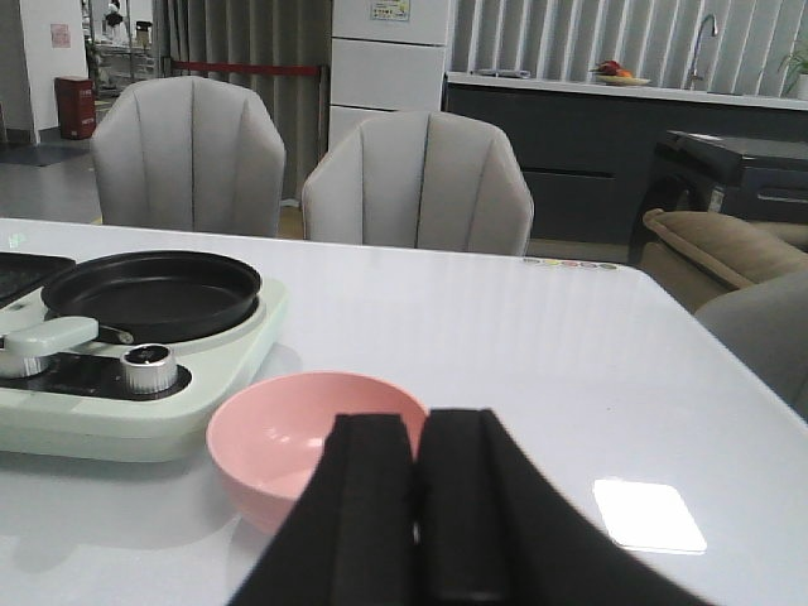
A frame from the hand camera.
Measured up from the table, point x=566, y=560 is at 21.6 cm.
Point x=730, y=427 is 0.0 cm above the table.
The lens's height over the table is 26.8 cm.
